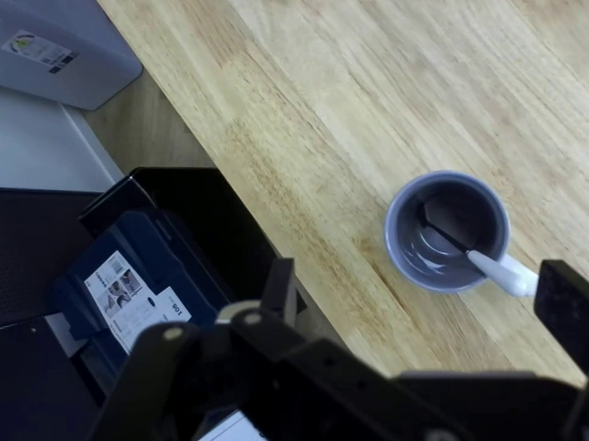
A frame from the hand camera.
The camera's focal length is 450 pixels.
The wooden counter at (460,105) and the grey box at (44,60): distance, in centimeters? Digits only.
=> 109.7
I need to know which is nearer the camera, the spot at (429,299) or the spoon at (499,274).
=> spoon at (499,274)
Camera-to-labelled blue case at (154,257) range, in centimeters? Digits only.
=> 79.1
